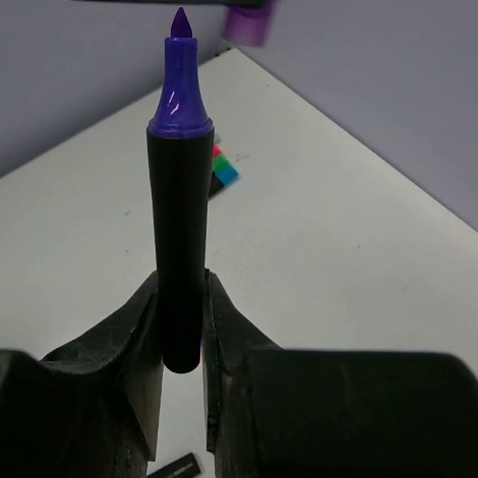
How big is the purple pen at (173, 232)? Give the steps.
Actual size ≈ 10.0 cm
Endpoints: (165, 366), (187, 20)
Size in pixels = √((187 - 165)² + (366 - 20)²) = 347 px
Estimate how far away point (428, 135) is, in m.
0.552
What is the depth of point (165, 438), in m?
0.484
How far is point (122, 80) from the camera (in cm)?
79.5
